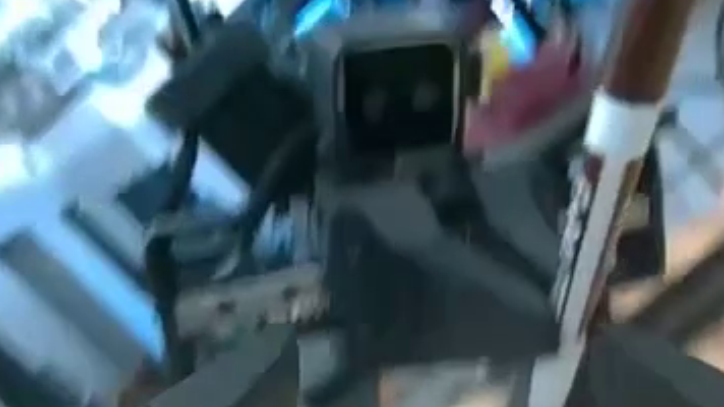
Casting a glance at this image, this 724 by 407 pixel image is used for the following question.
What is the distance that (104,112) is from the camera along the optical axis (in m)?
5.034

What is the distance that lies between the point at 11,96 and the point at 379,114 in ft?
16.974

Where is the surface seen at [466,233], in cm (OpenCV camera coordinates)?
(3.6, 1.0, 22.3)

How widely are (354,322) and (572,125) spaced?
2.374 feet

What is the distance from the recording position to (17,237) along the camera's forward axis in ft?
16.711

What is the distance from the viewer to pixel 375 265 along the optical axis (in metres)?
0.194

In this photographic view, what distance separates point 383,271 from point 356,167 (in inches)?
2.21

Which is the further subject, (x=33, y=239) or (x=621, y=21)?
(x=33, y=239)

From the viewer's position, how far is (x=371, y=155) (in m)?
0.241

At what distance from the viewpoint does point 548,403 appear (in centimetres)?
16.5

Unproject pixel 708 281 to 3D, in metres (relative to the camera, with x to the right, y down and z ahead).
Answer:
(0.327, 0.074, 0.602)

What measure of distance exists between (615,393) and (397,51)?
155 millimetres

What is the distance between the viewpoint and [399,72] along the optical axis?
9.03 inches

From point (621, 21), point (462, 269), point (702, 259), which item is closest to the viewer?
point (621, 21)

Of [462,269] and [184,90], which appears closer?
[462,269]

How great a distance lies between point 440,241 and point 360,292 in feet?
0.098

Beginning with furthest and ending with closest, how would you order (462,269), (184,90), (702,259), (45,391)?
(702,259) > (45,391) > (184,90) > (462,269)

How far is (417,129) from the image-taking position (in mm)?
241

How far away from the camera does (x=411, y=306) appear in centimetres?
19.2

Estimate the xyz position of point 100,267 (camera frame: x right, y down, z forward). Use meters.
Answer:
(-2.033, 0.506, 5.218)

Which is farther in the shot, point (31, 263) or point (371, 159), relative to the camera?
point (31, 263)

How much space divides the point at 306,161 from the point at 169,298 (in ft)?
0.323

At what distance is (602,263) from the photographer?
0.455 ft
